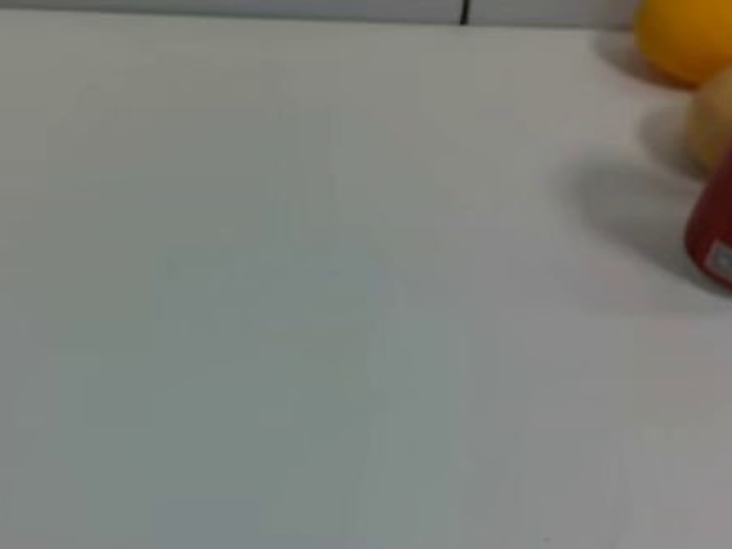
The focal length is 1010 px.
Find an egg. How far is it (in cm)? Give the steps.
Location: (722, 110)
Endpoints: (696, 162), (730, 66)
Span in the image = √((730 − 696)² + (162 − 66)²) = 102 px
Physical span ≈ 5.4 cm
Depth = focal length × physical span ÷ span in the image = 1010 × 5.4 ÷ 102 = 53.5 cm
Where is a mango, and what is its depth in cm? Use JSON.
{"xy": [712, 32], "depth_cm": 57.2}
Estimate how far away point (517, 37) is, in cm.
64.0
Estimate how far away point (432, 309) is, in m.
0.482
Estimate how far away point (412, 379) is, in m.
0.453
